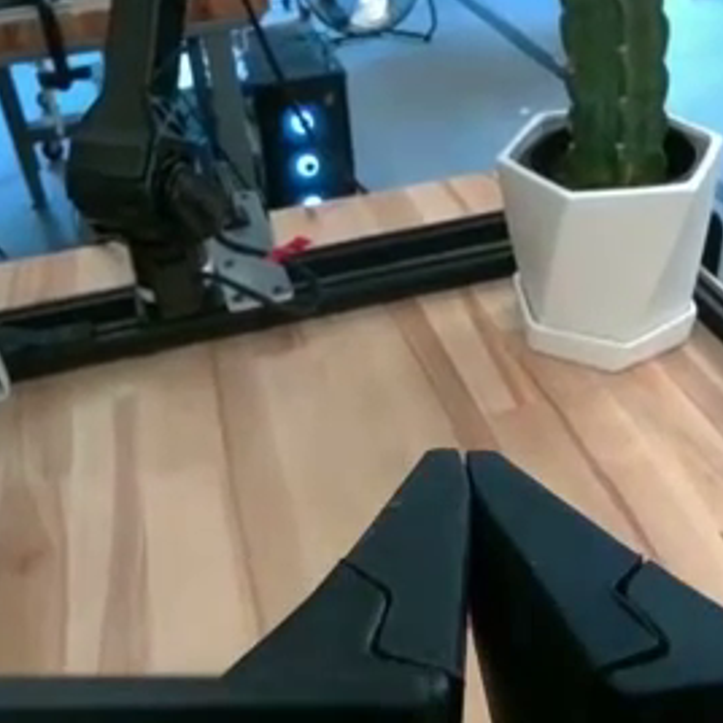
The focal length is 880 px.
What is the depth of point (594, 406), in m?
0.572
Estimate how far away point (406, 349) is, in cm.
63.6
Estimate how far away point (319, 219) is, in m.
0.789
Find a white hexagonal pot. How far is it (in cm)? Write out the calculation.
Position in the image: (608, 241)
Edge pixels: (511, 235), (699, 248)
Apparent size = sqrt((699 - 511)^2 + (248 - 235)^2) = 188 px
Real size: about 12.1 cm
Distance = focal length * real size / apparent size = 880 * 12.1 / 188 = 56.6 cm
